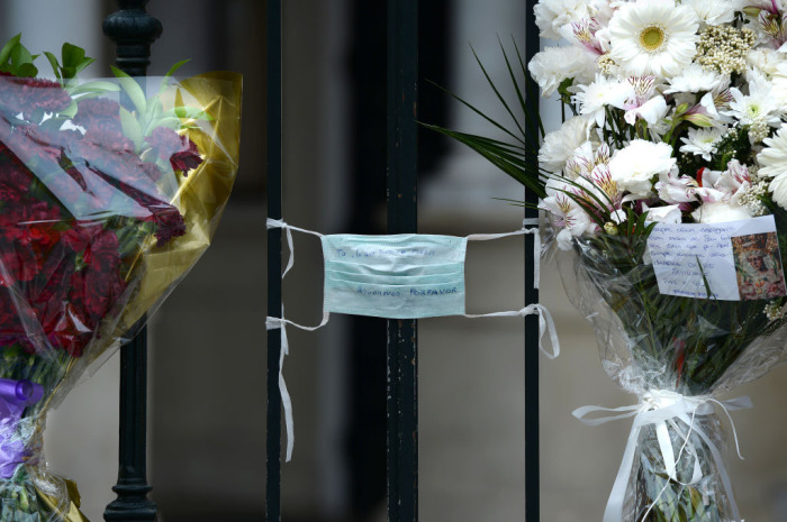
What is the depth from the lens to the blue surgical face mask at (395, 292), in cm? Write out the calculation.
Edge pixels: (266, 329), (555, 329)
Physical size across the line of sight ~ 33.1 cm
Apparent size = 555 - 266 = 289 px
Focal length ~ 4470 px
Distance from the camera = focal length * physical size / apparent size = 4470 * 33.1 / 289 = 512.0 cm
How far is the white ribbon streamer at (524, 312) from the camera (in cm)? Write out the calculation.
Edge pixels: (465, 313), (556, 358)
Physical size across the line of sight ~ 11.6 cm
Apparent size = sqrt((556 - 465)**2 + (358 - 313)**2) = 102 px
Distance from the camera = focal length * physical size / apparent size = 4470 * 11.6 / 102 = 508.4 cm
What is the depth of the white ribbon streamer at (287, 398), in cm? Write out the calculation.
Edge pixels: (268, 316), (290, 462)
Physical size across the line of sight ~ 17.0 cm
Apparent size = sqrt((290 - 268)**2 + (462 - 316)**2) = 148 px
Distance from the camera = focal length * physical size / apparent size = 4470 * 17.0 / 148 = 513.4 cm
